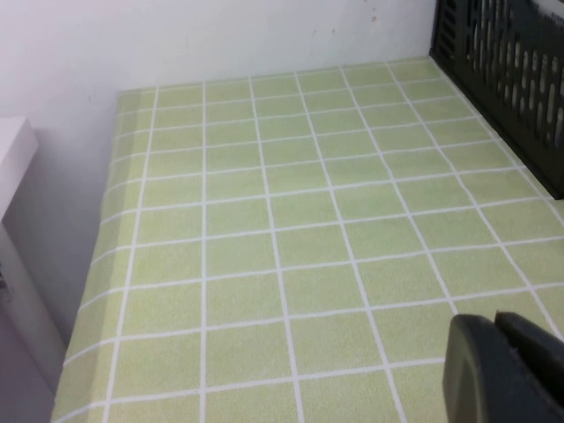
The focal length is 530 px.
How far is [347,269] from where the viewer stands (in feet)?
1.131

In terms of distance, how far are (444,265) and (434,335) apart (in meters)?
0.057

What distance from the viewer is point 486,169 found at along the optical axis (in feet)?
1.381

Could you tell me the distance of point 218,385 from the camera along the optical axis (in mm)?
283

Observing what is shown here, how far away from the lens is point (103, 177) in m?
0.631

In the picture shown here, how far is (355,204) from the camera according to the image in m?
0.396

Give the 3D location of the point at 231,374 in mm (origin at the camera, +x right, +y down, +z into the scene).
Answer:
(-28, 84, 288)

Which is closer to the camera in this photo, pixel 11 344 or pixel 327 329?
pixel 327 329

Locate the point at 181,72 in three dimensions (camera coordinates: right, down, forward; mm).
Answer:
(-109, -153, 572)

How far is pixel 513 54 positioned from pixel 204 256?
0.292m

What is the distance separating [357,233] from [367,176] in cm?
6.9

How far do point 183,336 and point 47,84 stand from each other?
0.371 meters

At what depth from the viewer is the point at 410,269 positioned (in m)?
0.342

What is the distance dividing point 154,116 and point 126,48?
83 millimetres

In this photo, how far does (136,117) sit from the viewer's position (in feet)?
1.728

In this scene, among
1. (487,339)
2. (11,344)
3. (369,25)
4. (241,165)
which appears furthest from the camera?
(11,344)

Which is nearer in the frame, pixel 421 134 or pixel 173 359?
pixel 173 359

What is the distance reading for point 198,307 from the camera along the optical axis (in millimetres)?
326

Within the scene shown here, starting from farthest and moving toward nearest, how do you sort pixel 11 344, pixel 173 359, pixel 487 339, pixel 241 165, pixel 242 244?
pixel 11 344, pixel 241 165, pixel 242 244, pixel 173 359, pixel 487 339

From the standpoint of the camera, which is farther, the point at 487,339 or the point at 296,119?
the point at 296,119

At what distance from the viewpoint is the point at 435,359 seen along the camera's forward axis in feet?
0.944

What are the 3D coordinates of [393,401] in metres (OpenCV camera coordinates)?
(0.055, 0.093, 0.270)

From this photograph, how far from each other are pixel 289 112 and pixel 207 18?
0.430 ft
